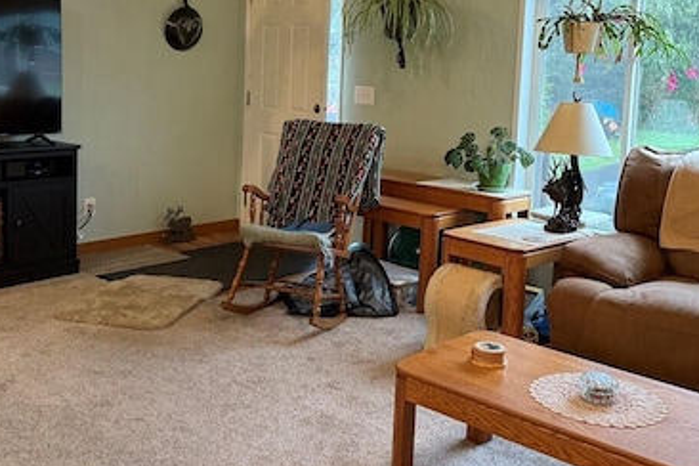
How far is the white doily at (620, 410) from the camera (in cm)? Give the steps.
Opposite edges: (528, 388), (667, 411)
True size ≈ 39.1 cm
Size in pixels = √((667 - 528)² + (411 - 388)²) = 141 px
Focal length ≈ 820 px
Distance = focal length · true size / size in pixels = 820 · 39.1 / 141 = 227.4 cm
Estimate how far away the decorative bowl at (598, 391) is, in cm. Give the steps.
Opposite edges: (578, 387), (618, 387)
True size ≈ 11.3 cm
Size in pixels = 618 - 578 = 40 px
Distance = focal length · true size / size in pixels = 820 · 11.3 / 40 = 231.7 cm
